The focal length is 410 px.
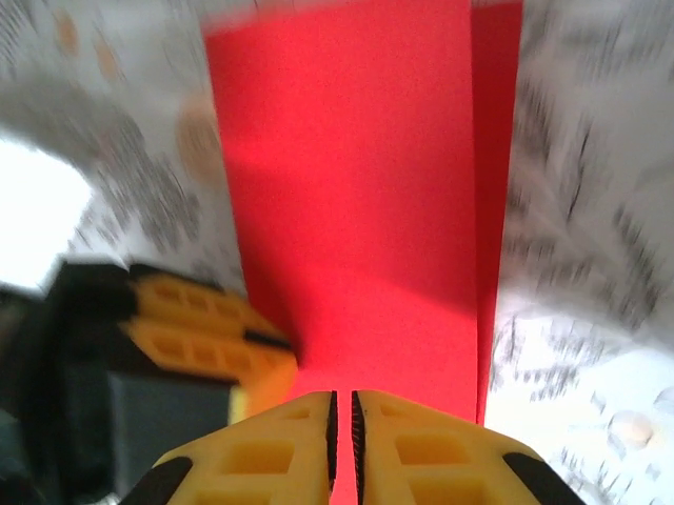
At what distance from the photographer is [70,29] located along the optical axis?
208 millimetres

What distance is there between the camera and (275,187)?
14.6cm

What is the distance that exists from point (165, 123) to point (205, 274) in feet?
0.229

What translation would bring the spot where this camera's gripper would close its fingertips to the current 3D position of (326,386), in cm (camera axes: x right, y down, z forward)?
(-0.6, 1.7, 6.7)

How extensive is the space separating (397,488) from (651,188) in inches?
3.52

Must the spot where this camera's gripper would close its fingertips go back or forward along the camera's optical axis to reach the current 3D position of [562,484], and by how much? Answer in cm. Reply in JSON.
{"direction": "back", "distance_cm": 3.8}

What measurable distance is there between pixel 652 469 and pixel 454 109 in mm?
108

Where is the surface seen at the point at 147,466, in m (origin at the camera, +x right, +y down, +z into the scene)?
(-0.059, 0.066, 0.125)

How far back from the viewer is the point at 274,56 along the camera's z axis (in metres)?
0.132

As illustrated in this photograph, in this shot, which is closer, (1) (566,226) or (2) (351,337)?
(1) (566,226)

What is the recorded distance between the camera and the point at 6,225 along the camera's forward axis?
85mm

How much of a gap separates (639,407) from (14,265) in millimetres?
155

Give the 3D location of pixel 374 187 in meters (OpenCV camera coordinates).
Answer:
(0.011, -0.020, 0.127)

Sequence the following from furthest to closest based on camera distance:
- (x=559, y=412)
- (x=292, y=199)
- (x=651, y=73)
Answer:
(x=292, y=199) → (x=559, y=412) → (x=651, y=73)

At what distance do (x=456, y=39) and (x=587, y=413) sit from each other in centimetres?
10.7

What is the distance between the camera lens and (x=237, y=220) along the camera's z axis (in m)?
0.161

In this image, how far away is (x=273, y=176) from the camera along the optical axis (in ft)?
0.477

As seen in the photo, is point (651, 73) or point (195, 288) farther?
point (195, 288)

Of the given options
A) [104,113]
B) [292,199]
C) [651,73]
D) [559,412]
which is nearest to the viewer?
[651,73]

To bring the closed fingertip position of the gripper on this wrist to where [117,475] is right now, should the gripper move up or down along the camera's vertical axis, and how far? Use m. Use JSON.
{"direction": "down", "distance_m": 0.033}

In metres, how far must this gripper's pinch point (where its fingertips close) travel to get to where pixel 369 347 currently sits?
0.052

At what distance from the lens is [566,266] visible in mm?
108

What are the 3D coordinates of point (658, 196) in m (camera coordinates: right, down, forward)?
(0.074, -0.013, 0.094)

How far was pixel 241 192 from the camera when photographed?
0.511 feet

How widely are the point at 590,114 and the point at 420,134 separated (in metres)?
0.041

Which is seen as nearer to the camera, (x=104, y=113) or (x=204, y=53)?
(x=204, y=53)

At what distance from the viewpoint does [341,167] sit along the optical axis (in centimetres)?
13.1
